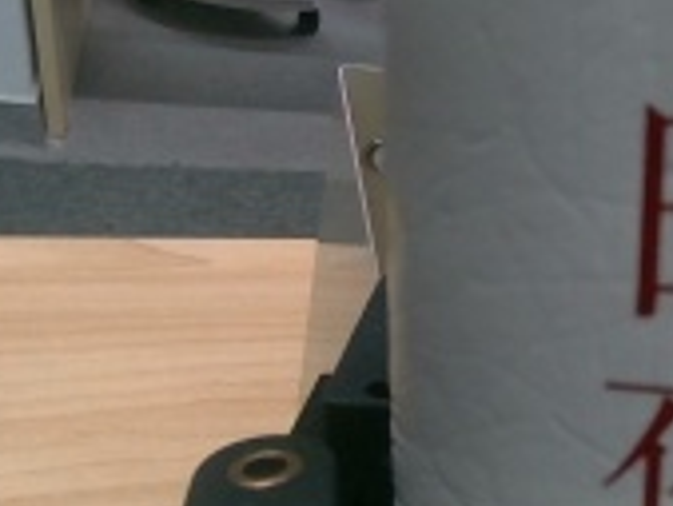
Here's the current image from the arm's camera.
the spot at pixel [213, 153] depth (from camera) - 145.9 cm
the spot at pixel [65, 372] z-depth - 34.1 cm
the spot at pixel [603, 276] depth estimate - 5.0 cm
